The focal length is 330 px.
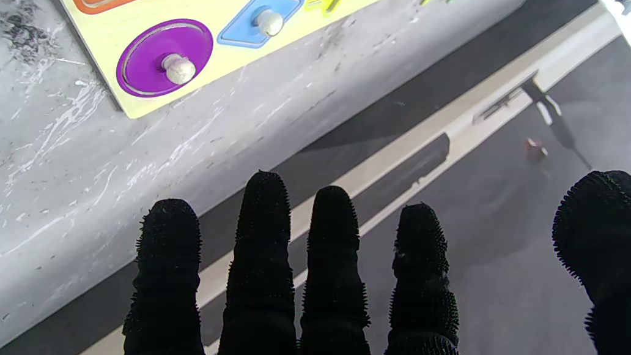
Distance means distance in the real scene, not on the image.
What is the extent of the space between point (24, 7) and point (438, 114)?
633 mm

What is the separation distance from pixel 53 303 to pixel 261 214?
1.330ft

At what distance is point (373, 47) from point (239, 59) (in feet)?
0.645

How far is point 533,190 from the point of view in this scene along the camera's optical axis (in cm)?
67.4

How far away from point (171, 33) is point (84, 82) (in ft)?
0.142

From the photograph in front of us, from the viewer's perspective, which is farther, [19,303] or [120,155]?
[19,303]

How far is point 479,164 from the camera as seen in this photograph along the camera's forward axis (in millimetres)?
650

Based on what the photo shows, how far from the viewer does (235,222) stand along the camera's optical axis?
0.502 m

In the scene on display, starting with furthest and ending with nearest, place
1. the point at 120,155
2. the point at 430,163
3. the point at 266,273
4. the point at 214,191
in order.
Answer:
the point at 430,163 → the point at 214,191 → the point at 120,155 → the point at 266,273

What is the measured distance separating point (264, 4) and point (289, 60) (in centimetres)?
8.3

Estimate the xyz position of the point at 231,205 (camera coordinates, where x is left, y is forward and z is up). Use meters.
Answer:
(0.125, 0.501, -0.043)

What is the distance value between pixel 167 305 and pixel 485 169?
677 mm

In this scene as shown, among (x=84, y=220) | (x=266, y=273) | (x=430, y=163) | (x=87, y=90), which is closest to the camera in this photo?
(x=266, y=273)

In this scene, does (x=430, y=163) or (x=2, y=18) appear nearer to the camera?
(x=2, y=18)

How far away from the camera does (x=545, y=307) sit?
0.616 metres

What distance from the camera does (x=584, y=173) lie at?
722mm

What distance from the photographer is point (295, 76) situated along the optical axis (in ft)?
0.959

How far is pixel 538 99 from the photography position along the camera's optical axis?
728 millimetres

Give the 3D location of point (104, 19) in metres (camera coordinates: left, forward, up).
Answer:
(0.077, 0.127, 0.058)

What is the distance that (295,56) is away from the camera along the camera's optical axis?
26.0 cm

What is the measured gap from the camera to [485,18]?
610 millimetres

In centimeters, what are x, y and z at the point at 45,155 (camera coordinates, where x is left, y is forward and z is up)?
(13.6, 17.3, 1.1)

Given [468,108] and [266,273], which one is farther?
[468,108]
